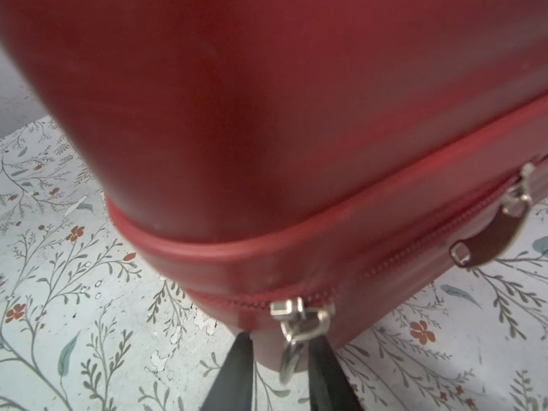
The distance from the fingertips to the suitcase at (282, 129) is 3.1 in.
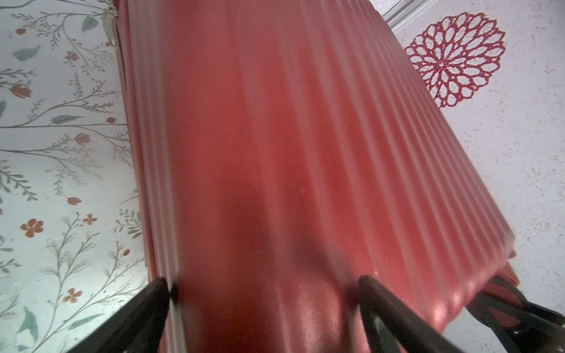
The distance from the fingertips to the suitcase at (326, 137) is 3.2 in.
